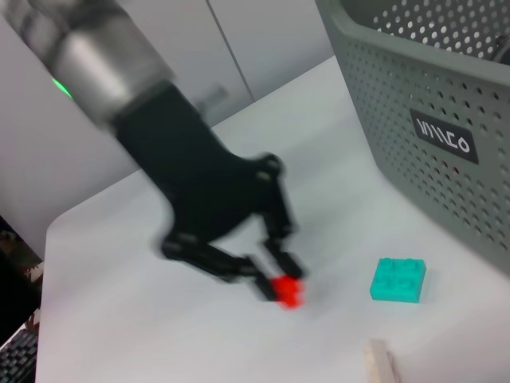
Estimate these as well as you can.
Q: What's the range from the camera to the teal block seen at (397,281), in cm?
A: 33.3 centimeters
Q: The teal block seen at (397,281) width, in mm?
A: 32 millimeters
